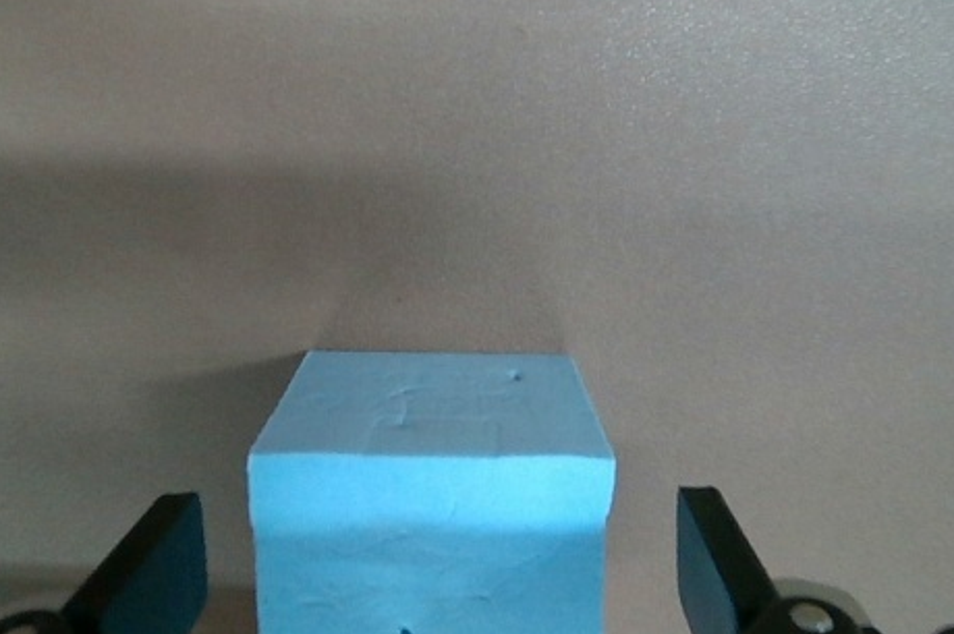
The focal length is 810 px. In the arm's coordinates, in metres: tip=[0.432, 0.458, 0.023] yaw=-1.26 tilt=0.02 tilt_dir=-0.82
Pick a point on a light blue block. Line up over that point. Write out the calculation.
Light blue block: at (434, 541)
Going straight down, the gripper lands at: (441, 504)
Gap right in the image ≈ 0.001 m
Gap up in the image ≈ 0.011 m (measured parallel to the ground, though from here the point appears below the landing spot)
Image right, in the arm's axes = (cos(yaw), sin(yaw)) = (cos(-1.26), sin(-1.26)) = (0.306, -0.952)
Image up, in the arm's axes = (-sin(yaw), cos(yaw)) = (0.952, 0.306)
Move = gap right × image right + gap up × image up = 0.001 × (0.306, -0.952) + 0.011 × (0.952, 0.306) = (0.011, 0.002) m
New position = tip + move = (0.432, 0.458) + (0.011, 0.002) = (0.443, 0.460) m
Length of the move = √(0.011² + 0.002²) = 0.011 m
Lined up before moving (within 0.02 m)? 0.011 < 0.02, so yes
